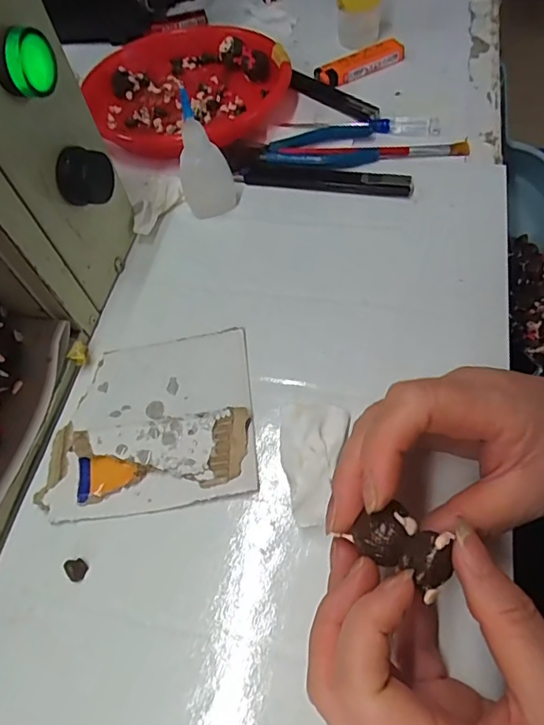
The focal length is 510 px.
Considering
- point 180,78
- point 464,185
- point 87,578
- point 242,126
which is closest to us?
point 87,578

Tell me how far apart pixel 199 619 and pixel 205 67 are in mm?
455

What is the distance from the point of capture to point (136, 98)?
1.504 ft

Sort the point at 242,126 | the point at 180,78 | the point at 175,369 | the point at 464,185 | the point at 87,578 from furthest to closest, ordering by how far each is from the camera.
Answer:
the point at 180,78 → the point at 242,126 → the point at 464,185 → the point at 175,369 → the point at 87,578

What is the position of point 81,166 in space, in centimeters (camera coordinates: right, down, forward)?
(-10.4, -10.7, 28.0)

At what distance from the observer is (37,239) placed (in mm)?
271

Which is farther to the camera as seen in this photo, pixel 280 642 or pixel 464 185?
pixel 464 185

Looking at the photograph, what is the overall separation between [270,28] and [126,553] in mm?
479

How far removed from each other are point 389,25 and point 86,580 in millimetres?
498

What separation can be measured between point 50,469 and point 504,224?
31.6 cm

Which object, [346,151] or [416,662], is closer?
[416,662]

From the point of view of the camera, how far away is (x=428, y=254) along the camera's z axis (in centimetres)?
33.2

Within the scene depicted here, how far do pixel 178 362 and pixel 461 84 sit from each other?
0.338 m

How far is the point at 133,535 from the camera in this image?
0.870ft

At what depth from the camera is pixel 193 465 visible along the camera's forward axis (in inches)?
10.79

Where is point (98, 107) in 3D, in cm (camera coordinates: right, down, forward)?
(-15.1, -22.1, 44.4)

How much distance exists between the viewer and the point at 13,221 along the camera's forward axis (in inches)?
9.86

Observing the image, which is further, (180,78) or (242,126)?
(180,78)

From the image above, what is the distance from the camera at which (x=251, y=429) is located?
28.5 centimetres

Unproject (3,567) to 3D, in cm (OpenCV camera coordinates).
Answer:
(-13.7, 10.5, 26.1)

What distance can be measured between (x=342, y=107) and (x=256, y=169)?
0.344ft

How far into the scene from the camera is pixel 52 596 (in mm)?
253

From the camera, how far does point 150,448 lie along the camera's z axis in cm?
27.8
